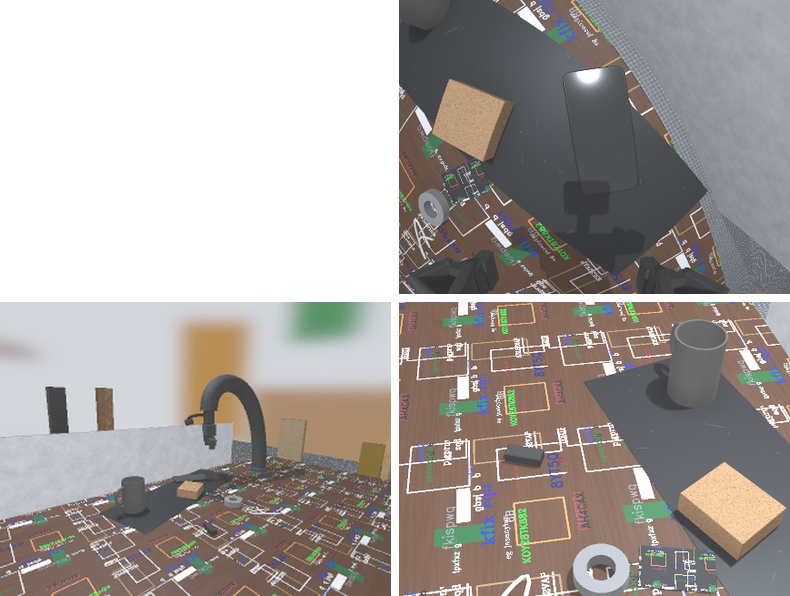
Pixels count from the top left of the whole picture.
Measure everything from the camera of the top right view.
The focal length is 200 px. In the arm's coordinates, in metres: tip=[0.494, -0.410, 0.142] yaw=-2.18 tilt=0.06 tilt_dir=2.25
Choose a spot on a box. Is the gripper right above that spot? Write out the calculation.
Box: at (472, 119)
Going straight down, the gripper lands at: (577, 189)
Gap right in the picture ≈ -0.129 m
Gap up in the picture ≈ 0.096 m
Picture right, in the arm's axes = (cos(yaw), sin(yaw)) = (cos(-2.18), sin(-2.18)) = (-0.572, -0.820)
Picture up, in the arm's axes = (-sin(yaw), cos(yaw)) = (0.820, -0.572)
Move = gap right * picture right + gap up * picture up = -0.129 * (-0.572, -0.820) + 0.096 * (0.820, -0.572) = (0.153, 0.051) m
Target = tip + move = (0.494, -0.410) + (0.153, 0.051) = (0.647, -0.359) m
Length of the move = sqrt(0.153^2 + 0.051^2) = 0.161 m
Lined up (within 0.02 m)? 0.161 >= 0.02, so no
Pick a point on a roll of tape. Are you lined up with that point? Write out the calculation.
Roll of tape: at (428, 210)
Going straight down, the gripper lands at: (577, 189)
Gap right in the picture ≈ -0.263 m
Gap up in the picture ≈ -0.047 m
Picture right, in the arm's axes = (cos(yaw), sin(yaw)) = (cos(-2.18), sin(-2.18)) = (-0.572, -0.820)
Picture up, in the arm's axes = (-sin(yaw), cos(yaw)) = (0.820, -0.572)
Move = gap right * picture right + gap up * picture up = -0.263 * (-0.572, -0.820) + (-0.047) * (0.820, -0.572) = (0.112, 0.243) m
Target = tip + move = (0.494, -0.410) + (0.112, 0.243) = (0.606, -0.167) m
Length of the move = sqrt(0.112^2 + 0.243^2) = 0.268 m
Lined up (within 0.02 m)? 0.268 >= 0.02, so no
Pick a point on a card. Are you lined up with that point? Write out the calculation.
Card: at (466, 181)
Going straight down, the gripper lands at: (577, 189)
Gap right in the picture ≈ -0.170 m
Gap up in the picture ≈ 0.007 m
Picture right, in the arm's axes = (cos(yaw), sin(yaw)) = (cos(-2.18), sin(-2.18)) = (-0.572, -0.820)
Picture up, in the arm's axes = (-sin(yaw), cos(yaw)) = (0.820, -0.572)
Move = gap right * picture right + gap up * picture up = -0.170 * (-0.572, -0.820) + 0.007 * (0.820, -0.572) = (0.103, 0.135) m
Target = tip + move = (0.494, -0.410) + (0.103, 0.135) = (0.597, -0.275) m
Length of the move = sqrt(0.103^2 + 0.135^2) = 0.170 m
Lined up (within 0.02 m)? 0.170 >= 0.02, so no
